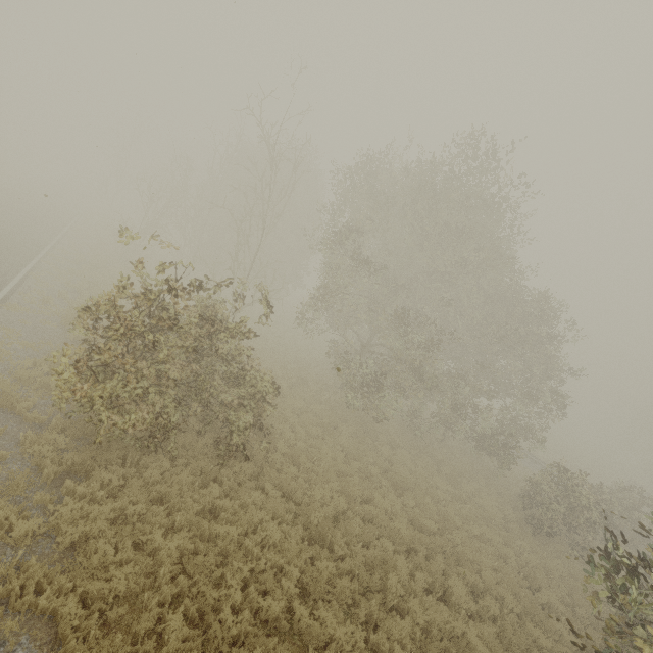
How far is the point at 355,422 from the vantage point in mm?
16984

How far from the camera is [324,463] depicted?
12.9 metres

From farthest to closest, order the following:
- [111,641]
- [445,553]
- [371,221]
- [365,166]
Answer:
1. [365,166]
2. [371,221]
3. [445,553]
4. [111,641]

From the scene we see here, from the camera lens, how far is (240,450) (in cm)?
1030

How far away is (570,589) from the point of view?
12.6 meters

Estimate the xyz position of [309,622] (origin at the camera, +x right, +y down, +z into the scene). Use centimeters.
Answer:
(-35, 611, 673)

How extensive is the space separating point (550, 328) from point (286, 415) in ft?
49.9

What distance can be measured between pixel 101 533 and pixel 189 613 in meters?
2.39

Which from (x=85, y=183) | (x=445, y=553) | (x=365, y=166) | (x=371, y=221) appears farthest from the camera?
(x=85, y=183)

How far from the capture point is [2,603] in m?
5.09

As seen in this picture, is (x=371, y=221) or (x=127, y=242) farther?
(x=371, y=221)

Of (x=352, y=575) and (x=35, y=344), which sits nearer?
(x=352, y=575)

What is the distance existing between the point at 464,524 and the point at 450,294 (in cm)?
1264

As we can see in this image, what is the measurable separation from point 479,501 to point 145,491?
14717 mm

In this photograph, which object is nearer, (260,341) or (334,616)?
(334,616)

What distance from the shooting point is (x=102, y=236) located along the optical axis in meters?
31.6

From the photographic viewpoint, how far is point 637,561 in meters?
7.54

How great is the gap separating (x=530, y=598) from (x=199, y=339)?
45.0 feet

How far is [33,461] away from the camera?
7.38 metres

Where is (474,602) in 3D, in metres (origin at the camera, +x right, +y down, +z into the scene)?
(4.40, 8.18, 9.68)

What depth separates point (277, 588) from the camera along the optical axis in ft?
23.0

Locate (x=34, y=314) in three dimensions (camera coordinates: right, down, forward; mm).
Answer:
(-11912, -478, 13305)
